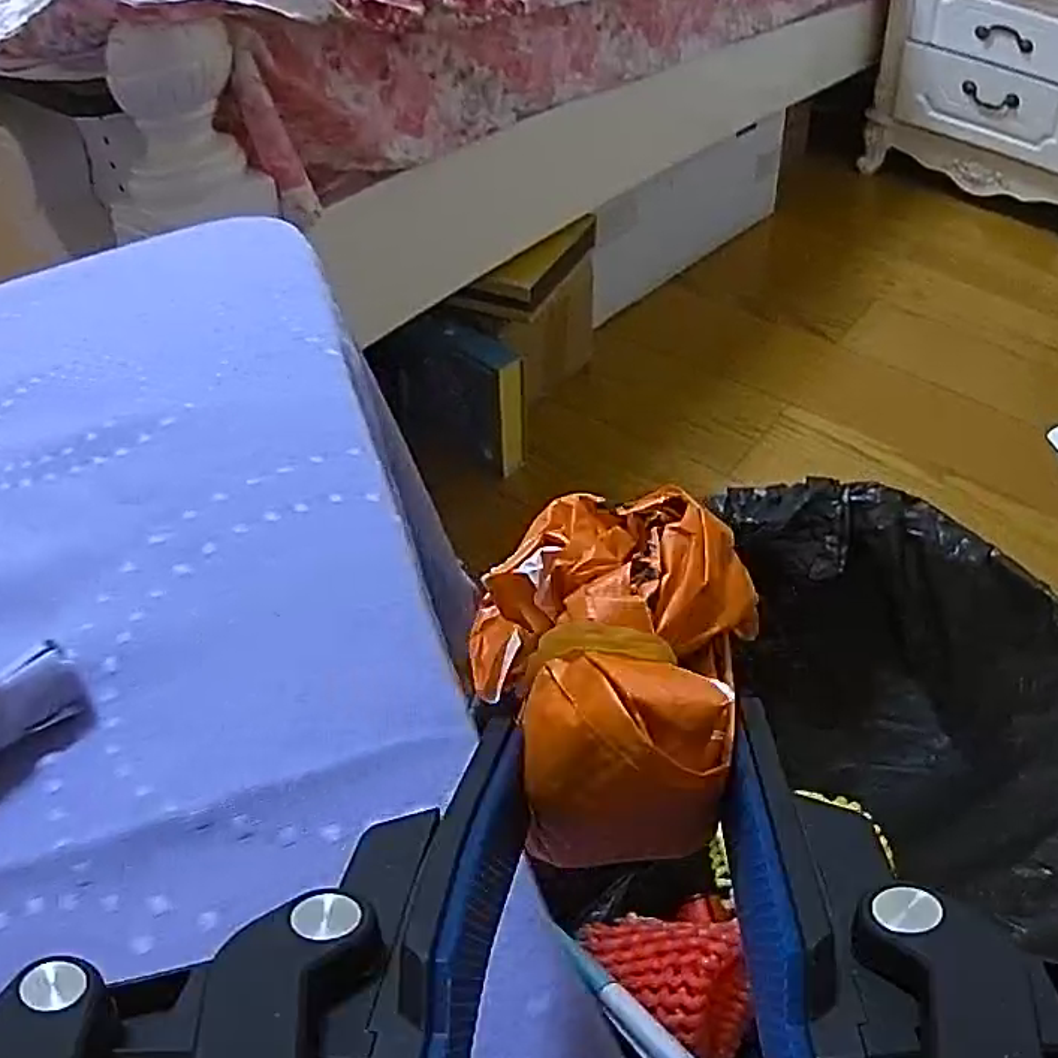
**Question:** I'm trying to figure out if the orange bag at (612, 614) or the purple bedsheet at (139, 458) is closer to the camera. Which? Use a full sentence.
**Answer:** Weighing the orange bag at (612, 614) against the purple bedsheet at (139, 458) for camera distance, the nearer is the orange bag.

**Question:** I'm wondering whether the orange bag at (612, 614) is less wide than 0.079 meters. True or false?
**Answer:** True

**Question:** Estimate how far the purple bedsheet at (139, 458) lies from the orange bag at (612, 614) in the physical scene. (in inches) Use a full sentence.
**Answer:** The straight-line distance between the orange bag at (612, 614) and the purple bedsheet at (139, 458) is 6.2 inches.

